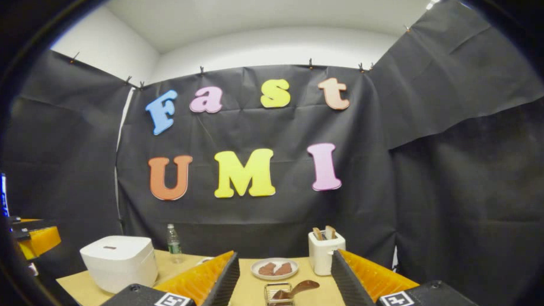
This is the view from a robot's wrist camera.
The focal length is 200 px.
Looking at this photo, is point x=212, y=67 farther from the camera than the white toaster at pixel x=327, y=252? Write 1 for yes and 0 for no. 1
Estimate the real-world distance between point x=364, y=228 and the white toaster at pixel x=327, y=252. Give it in cm. roughly 50 cm
What's the range from the camera to point x=416, y=122, in cm? That's 80 cm.
Please verify whether the lens is less than 200 cm from point x=310, y=128. Write 1 for yes and 0 for no. 1
In three-dimensional space, how far apart are point x=229, y=246 and point x=235, y=123, in cm? It comes to 84 cm.
Point x=416, y=122 and point x=310, y=128: distance, in cm? Around 64 cm, point to point.
